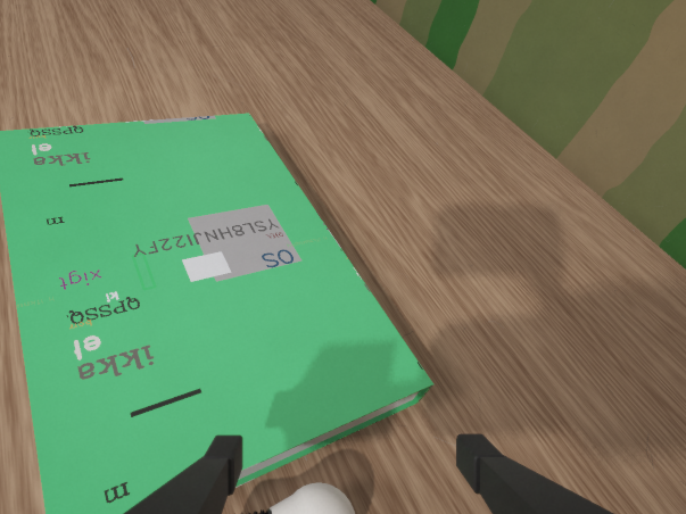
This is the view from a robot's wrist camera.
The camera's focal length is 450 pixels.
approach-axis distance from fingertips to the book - 58 mm
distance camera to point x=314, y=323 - 197 mm
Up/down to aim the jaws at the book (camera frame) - up
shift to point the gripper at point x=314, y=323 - left 10 mm / up 28 mm
